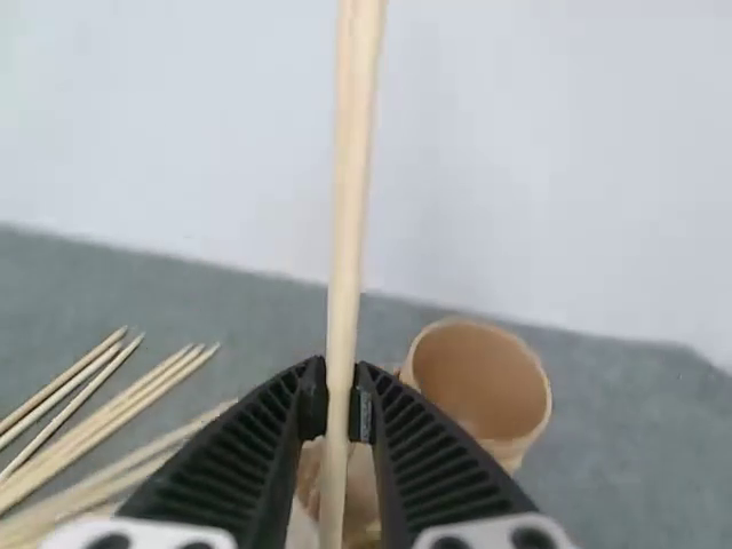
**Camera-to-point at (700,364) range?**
57.0 centimetres

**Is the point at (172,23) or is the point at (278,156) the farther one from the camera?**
the point at (278,156)

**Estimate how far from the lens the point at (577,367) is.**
52.7 centimetres

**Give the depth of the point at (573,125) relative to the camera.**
40.3 centimetres

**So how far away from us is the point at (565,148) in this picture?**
41.7 centimetres

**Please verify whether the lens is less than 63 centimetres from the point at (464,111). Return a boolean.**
true

